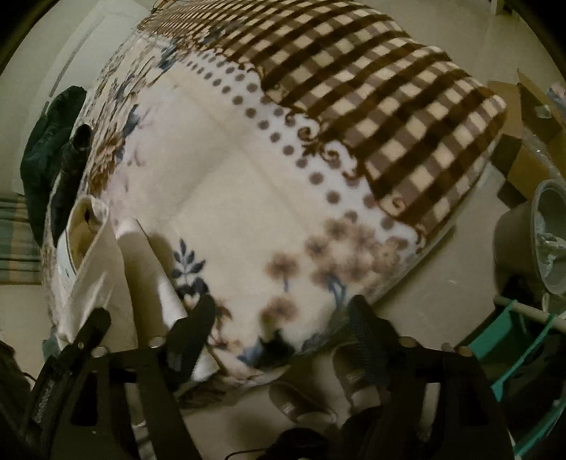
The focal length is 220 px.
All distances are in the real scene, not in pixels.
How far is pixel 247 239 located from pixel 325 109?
135 mm

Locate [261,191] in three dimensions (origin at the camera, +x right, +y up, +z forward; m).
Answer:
(-0.018, 0.042, 0.182)

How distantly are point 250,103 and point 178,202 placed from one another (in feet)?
0.410

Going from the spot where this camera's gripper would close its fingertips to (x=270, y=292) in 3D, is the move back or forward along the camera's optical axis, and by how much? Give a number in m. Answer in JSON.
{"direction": "forward", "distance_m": 0.048}

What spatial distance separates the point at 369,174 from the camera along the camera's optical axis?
154mm

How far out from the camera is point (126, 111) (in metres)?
0.260

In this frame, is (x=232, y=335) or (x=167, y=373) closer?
(x=167, y=373)

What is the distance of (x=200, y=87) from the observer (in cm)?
19.9

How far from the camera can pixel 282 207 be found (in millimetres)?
176

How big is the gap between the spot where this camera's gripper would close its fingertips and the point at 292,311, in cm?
4.8

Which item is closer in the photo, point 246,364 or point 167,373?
point 167,373

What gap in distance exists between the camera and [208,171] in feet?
0.648

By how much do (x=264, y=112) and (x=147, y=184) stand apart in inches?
6.19

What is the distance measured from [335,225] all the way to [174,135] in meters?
0.200

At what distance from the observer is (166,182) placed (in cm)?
20.7

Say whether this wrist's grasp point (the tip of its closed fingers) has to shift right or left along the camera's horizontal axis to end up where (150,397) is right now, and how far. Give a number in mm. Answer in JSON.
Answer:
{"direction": "left", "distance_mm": 44}

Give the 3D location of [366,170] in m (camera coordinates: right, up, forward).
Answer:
(0.066, 0.055, 0.155)

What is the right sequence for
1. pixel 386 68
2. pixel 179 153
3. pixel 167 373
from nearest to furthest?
pixel 167 373 < pixel 386 68 < pixel 179 153

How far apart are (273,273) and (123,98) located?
1.481 ft

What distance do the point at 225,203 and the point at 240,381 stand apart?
178 mm

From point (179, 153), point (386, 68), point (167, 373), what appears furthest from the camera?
point (179, 153)

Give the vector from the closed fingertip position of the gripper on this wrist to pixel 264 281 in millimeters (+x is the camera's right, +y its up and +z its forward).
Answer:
(-16, 2, 50)

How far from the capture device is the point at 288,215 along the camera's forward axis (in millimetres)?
174

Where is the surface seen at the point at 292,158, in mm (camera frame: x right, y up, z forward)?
(9, 69, 174)

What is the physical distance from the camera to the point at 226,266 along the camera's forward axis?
0.190 meters

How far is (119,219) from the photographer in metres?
0.235
